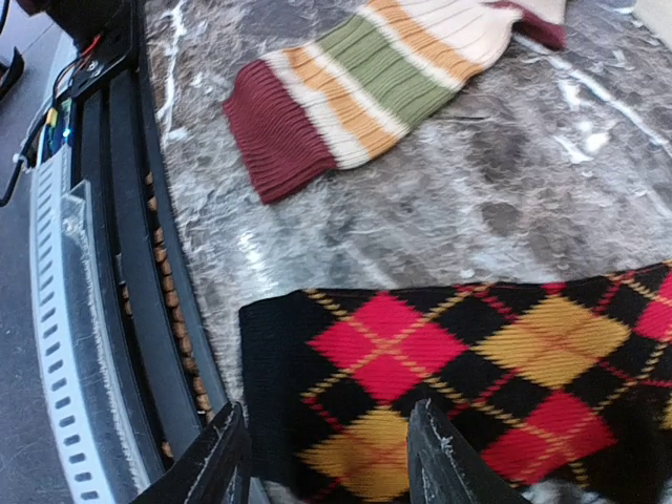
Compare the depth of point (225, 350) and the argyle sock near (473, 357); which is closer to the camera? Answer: argyle sock near (473, 357)
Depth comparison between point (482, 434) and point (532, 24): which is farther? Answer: point (532, 24)
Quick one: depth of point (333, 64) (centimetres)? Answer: 16.6
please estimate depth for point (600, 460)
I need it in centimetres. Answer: 8.9
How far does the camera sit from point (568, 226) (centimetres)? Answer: 12.2
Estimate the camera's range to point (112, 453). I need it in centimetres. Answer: 13.6
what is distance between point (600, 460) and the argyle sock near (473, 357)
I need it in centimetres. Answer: 6.8
